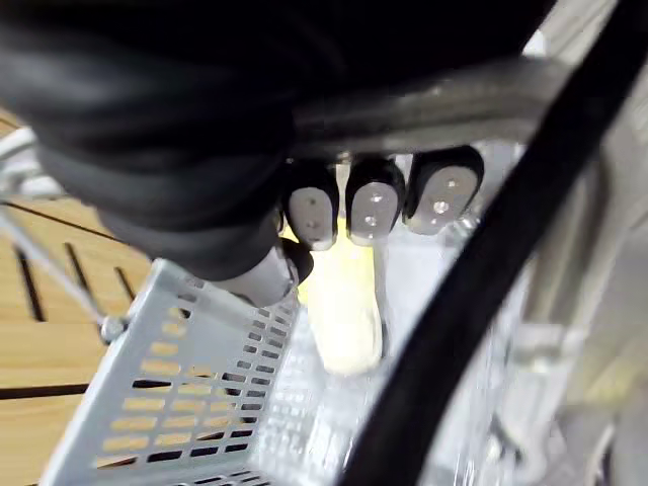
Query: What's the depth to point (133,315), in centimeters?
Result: 19.5 cm
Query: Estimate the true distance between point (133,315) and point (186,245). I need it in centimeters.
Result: 16.0 cm
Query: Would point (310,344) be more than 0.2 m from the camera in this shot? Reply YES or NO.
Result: YES
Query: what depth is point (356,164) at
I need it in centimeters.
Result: 8.8 cm
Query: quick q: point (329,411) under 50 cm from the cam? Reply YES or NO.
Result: YES
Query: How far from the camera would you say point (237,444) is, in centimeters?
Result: 29.1 cm
